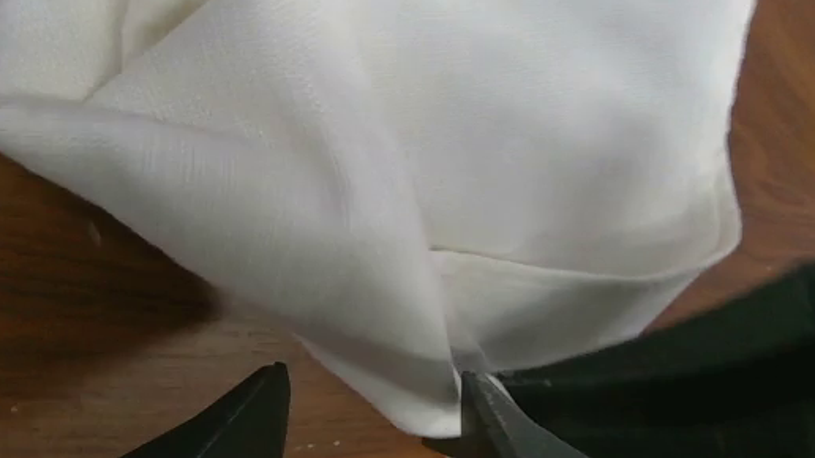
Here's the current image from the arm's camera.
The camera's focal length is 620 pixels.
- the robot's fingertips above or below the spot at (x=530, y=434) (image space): above
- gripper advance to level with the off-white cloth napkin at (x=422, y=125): 7cm
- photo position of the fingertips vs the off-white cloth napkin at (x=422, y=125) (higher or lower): lower
